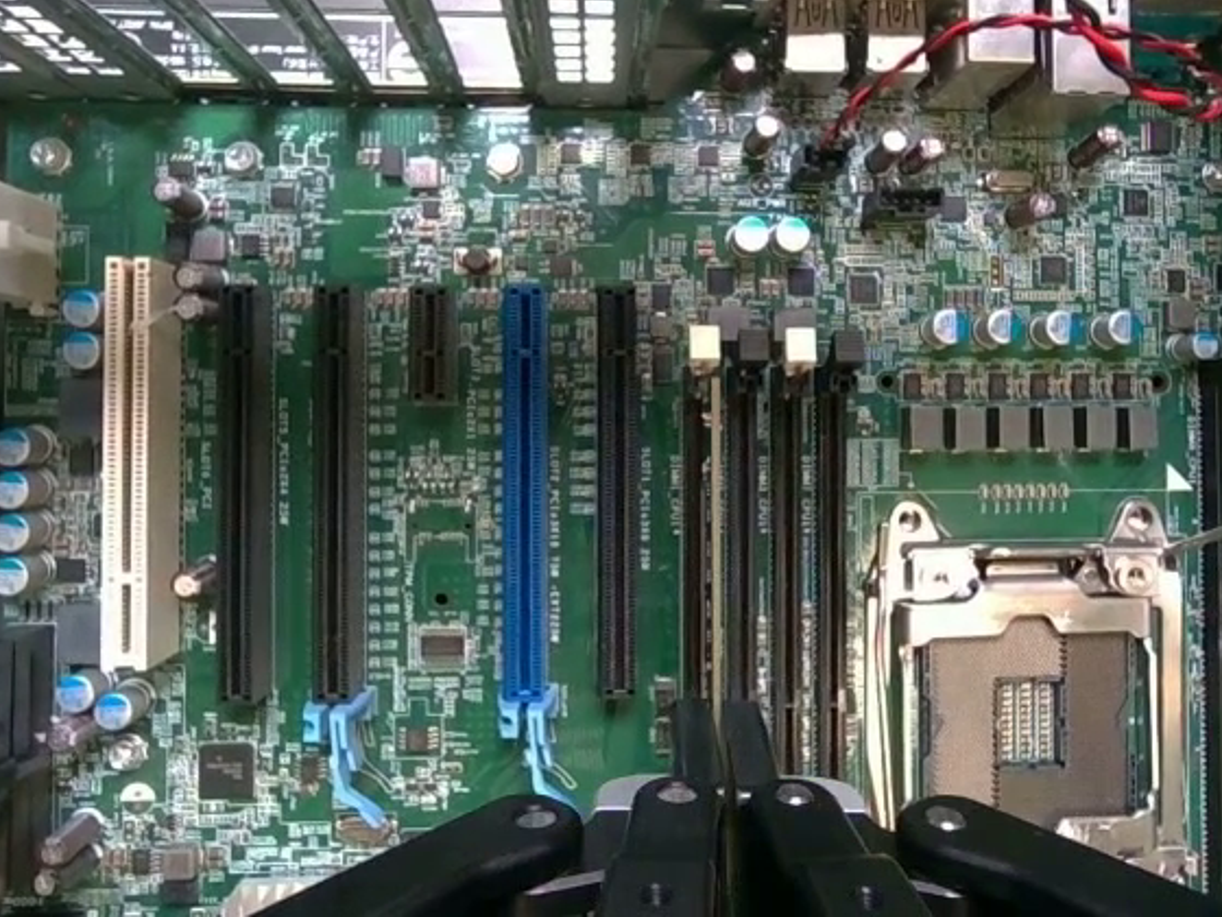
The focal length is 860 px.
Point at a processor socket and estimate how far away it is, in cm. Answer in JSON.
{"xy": [1037, 680], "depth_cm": 19.8}
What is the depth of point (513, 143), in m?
0.197
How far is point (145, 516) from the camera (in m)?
0.177
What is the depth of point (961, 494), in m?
0.200
